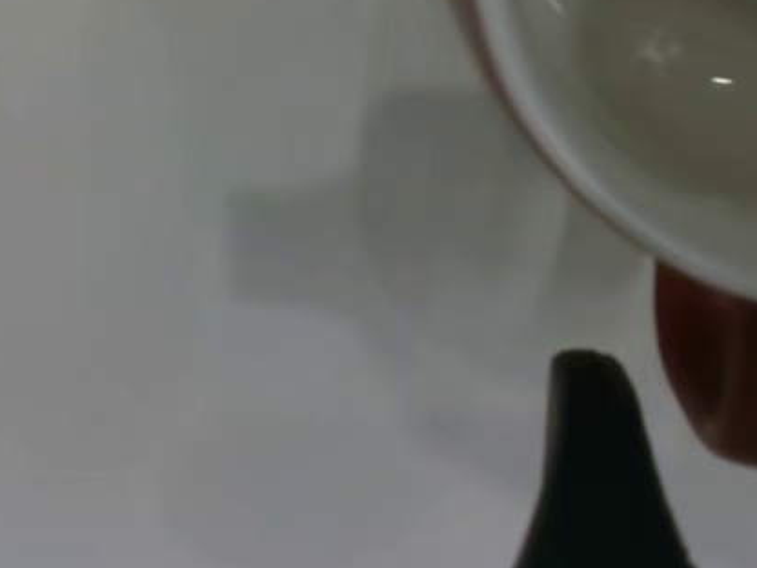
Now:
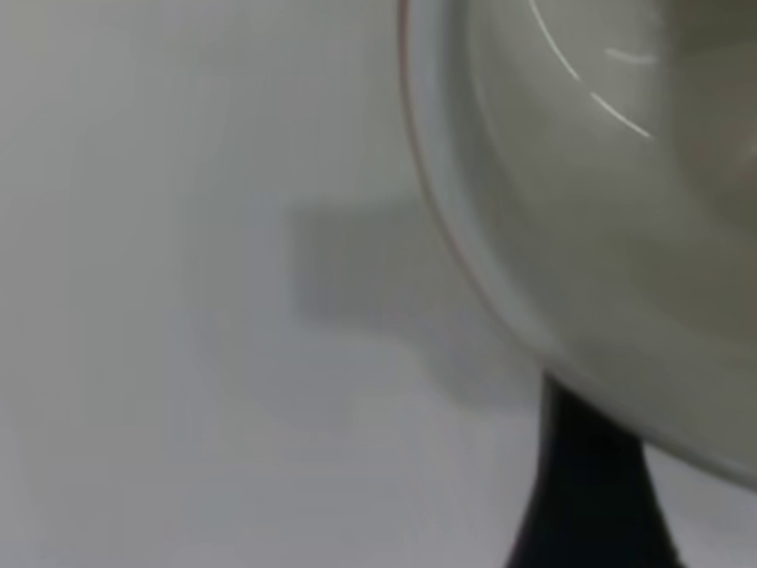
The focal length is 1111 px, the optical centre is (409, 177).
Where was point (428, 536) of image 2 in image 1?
out of view
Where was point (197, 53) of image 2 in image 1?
out of view
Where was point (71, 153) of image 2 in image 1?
out of view
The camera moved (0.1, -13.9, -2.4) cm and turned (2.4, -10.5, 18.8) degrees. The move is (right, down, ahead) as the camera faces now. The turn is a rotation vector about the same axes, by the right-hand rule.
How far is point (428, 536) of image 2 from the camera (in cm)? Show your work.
Same point in image 1: out of view, so can't triangulate
Depth ≈ 22.7 cm
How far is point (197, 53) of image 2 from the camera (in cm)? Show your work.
Same point in image 1: out of view, so can't triangulate
Depth ≈ 20.1 cm
